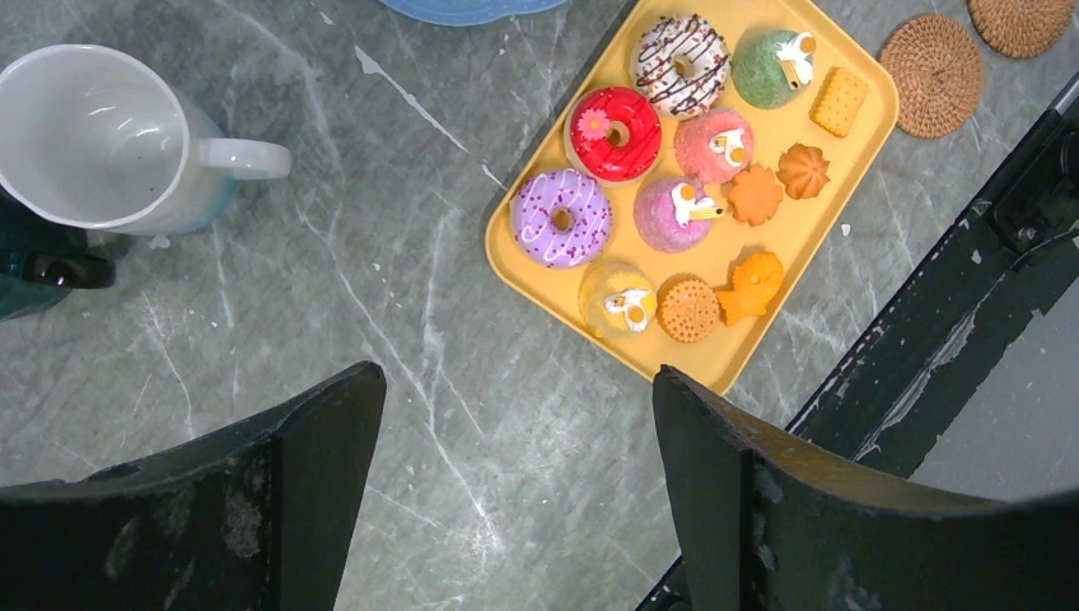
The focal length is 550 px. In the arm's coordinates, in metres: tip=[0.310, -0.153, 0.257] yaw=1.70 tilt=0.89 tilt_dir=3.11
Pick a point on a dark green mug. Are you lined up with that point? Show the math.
Dark green mug: at (50, 266)
Spot straight below the gripper: (466, 328)
Offset right in the picture ~ -0.217 m
Offset up in the picture ~ 0.035 m
Picture right, in the arm's axes = (cos(yaw), sin(yaw)) = (cos(1.70), sin(1.70)) = (-0.129, 0.992)
Picture up, in the arm's axes = (-sin(yaw), cos(yaw)) = (-0.992, -0.129)
Move = offset right * picture right + offset up * picture up = -0.217 * (-0.129, 0.992) + 0.035 * (-0.992, -0.129) = (-0.007, -0.220) m
Goal = tip + move = (0.310, -0.153) + (-0.007, -0.220) = (0.303, -0.373) m
Distance to move = sqrt((-0.007)**2 + (-0.220)**2) = 0.220 m
Lined up (within 0.02 m)? 0.220 >= 0.02, so no
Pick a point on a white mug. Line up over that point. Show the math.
White mug: at (121, 164)
Spot straight below the gripper: (466, 328)
Offset right in the picture ~ -0.214 m
Offset up in the picture ~ 0.101 m
Picture right, in the arm's axes = (cos(yaw), sin(yaw)) = (cos(1.70), sin(1.70)) = (-0.129, 0.992)
Picture up, in the arm's axes = (-sin(yaw), cos(yaw)) = (-0.992, -0.129)
Move = offset right * picture right + offset up * picture up = -0.214 * (-0.129, 0.992) + 0.101 * (-0.992, -0.129) = (-0.073, -0.225) m
Goal = tip + move = (0.310, -0.153) + (-0.073, -0.225) = (0.237, -0.378) m
Distance to move = sqrt((-0.073)**2 + (-0.225)**2) = 0.237 m
Lined up to begin with (within 0.02 m)? 0.237 >= 0.02, so no
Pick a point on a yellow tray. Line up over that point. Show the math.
Yellow tray: at (713, 359)
Spot straight below the gripper: (466, 328)
Offset right in the picture ~ 0.190 m
Offset up in the picture ~ -0.025 m
Picture right, in the arm's axes = (cos(yaw), sin(yaw)) = (cos(1.70), sin(1.70)) = (-0.129, 0.992)
Picture up, in the arm's axes = (-sin(yaw), cos(yaw)) = (-0.992, -0.129)
Move = offset right * picture right + offset up * picture up = 0.190 * (-0.129, 0.992) + (-0.025) * (-0.992, -0.129) = (0.000, 0.192) m
Goal = tip + move = (0.310, -0.153) + (0.000, 0.192) = (0.310, 0.039) m
Distance to move = sqrt(0.000**2 + 0.192**2) = 0.192 m
Lined up to begin with (within 0.02 m)? 0.192 >= 0.02, so no
